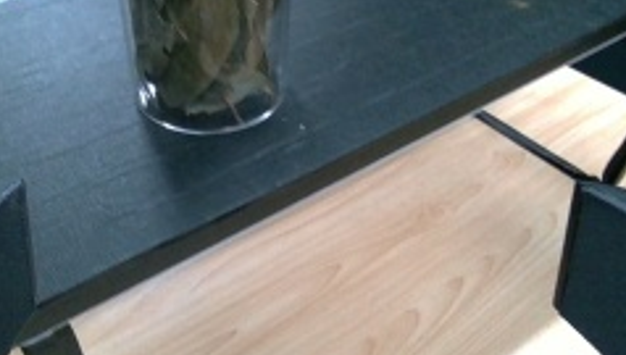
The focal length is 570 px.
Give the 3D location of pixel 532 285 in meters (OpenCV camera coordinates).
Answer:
(0.152, 0.075, 0.423)

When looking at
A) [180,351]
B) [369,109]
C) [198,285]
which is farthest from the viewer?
[198,285]

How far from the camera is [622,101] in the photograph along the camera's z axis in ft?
1.990

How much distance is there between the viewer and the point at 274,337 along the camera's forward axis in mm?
365

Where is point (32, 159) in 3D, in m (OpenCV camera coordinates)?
(-0.107, -0.007, 0.207)

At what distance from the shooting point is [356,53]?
272 mm

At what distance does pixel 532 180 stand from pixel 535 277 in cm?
10.7

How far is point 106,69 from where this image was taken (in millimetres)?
255

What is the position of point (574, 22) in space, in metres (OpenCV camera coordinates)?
(0.130, -0.078, 0.303)

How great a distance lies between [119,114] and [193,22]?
2.29 inches

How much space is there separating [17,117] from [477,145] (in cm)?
40.8

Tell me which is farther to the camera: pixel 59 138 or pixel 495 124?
pixel 495 124

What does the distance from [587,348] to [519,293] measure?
0.051 m

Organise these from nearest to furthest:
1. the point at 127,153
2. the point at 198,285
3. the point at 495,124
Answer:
the point at 127,153 < the point at 198,285 < the point at 495,124

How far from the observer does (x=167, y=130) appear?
22.4 cm

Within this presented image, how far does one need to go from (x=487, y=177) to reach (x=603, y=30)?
21.1 centimetres

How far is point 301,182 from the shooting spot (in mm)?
209

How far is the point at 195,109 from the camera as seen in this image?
8.58 inches

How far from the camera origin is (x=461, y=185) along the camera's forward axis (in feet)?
1.613

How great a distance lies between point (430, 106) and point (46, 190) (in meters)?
0.156

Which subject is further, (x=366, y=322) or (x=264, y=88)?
(x=366, y=322)

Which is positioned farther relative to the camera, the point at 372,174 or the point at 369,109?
the point at 372,174

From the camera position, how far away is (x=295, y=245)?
0.423m
